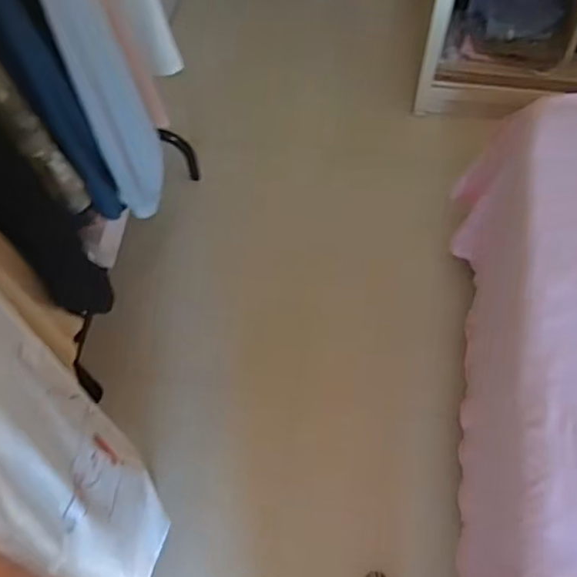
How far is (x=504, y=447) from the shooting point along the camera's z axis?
3.442ft

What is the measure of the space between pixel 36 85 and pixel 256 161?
1.21 metres

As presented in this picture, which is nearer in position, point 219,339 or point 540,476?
point 540,476

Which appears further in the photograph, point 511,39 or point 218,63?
point 218,63

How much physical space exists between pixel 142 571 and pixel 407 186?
1439mm

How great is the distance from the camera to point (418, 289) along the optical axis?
1.91m

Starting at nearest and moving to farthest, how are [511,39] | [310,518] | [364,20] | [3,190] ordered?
[3,190] < [310,518] < [511,39] < [364,20]

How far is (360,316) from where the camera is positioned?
78.75 inches

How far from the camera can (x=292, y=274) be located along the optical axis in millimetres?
2073

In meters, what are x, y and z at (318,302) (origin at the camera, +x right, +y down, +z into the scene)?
(0.100, 0.058, 2.039)

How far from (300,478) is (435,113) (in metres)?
1.20

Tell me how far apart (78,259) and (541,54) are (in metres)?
1.48

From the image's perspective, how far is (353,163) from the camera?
2.09m

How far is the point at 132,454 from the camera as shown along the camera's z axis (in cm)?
104.8

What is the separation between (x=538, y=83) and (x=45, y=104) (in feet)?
4.85

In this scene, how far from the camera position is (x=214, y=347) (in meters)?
1.85

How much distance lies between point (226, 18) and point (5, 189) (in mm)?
1397

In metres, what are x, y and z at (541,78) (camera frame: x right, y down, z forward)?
(0.733, -0.593, 1.865)

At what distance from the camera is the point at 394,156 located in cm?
205.7

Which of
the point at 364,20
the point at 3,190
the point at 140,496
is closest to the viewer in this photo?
the point at 3,190

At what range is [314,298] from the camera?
2050mm

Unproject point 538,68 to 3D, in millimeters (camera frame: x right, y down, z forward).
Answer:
(722, -620, 1858)

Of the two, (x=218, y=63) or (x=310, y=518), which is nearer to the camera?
(x=310, y=518)
